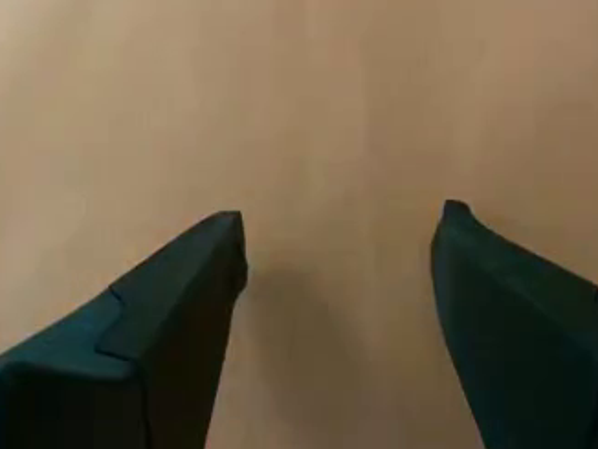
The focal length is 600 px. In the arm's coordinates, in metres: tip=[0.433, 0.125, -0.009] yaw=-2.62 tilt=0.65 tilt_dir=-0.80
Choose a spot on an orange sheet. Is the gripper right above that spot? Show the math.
Orange sheet: pixel (233, 61)
Spot straight below the gripper: (334, 247)
Offset right in the picture ≈ -0.020 m
Offset up in the picture ≈ 0.041 m
Picture right, in the arm's axes = (cos(yaw), sin(yaw)) = (cos(-2.62), sin(-2.62)) = (-0.867, -0.498)
Picture up, in the arm's axes = (-sin(yaw), cos(yaw)) = (0.498, -0.867)
Move = offset right × picture right + offset up × picture up = -0.020 × (-0.867, -0.498) + 0.041 × (0.498, -0.867) = (0.038, -0.026) m
New position = tip + move = (0.433, 0.125) + (0.038, -0.026) = (0.471, 0.099) m
Length of the move = √(0.038² + (-0.026)²) = 0.046 m
Lined up (within 0.02 m)? 0.046 ≥ 0.02, so no
